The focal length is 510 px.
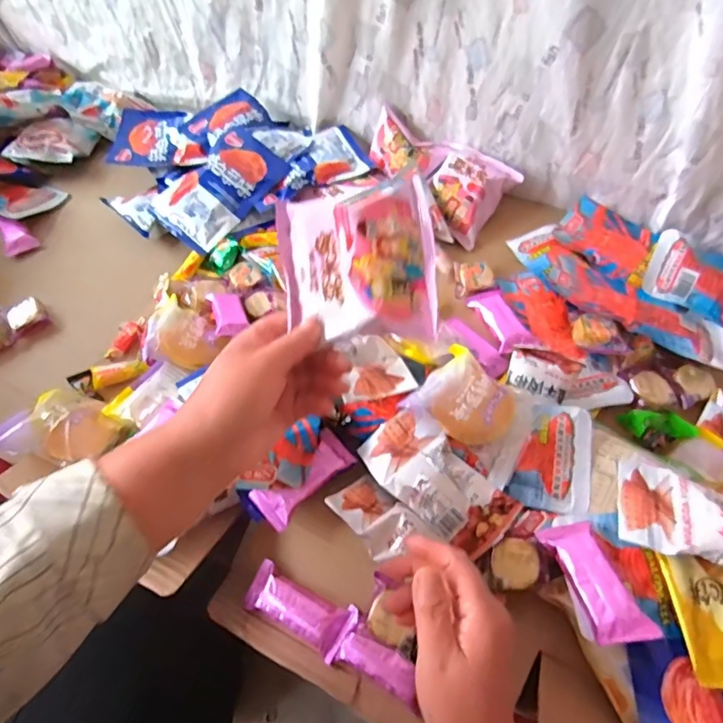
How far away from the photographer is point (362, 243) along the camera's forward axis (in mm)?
363

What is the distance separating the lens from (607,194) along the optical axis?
25.35 inches

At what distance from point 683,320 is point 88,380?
0.669 metres

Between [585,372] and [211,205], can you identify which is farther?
[211,205]

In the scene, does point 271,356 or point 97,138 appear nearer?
point 271,356

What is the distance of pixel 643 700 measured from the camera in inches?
14.64

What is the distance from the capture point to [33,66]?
89.9 centimetres

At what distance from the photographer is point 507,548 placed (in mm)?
425

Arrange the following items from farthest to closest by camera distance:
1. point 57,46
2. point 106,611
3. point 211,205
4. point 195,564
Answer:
1. point 57,46
2. point 211,205
3. point 195,564
4. point 106,611

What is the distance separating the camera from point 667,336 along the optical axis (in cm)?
53.8

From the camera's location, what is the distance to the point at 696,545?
37.9 cm

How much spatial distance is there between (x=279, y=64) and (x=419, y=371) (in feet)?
1.673

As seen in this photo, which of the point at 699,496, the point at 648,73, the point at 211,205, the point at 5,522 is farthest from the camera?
the point at 211,205

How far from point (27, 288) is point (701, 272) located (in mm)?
837

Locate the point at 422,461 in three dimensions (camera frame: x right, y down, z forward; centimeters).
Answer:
(5.5, 9.0, 45.7)

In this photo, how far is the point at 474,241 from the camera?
2.169 feet

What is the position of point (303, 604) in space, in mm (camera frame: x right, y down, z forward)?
(-52, 215, 450)

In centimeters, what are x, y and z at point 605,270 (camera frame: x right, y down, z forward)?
(29.9, -11.1, 62.3)

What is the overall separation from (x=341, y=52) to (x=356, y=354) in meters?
0.423

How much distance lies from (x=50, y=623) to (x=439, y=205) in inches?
23.02

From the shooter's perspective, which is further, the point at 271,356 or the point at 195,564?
the point at 195,564

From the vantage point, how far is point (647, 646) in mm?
387

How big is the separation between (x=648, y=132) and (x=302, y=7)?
450 millimetres
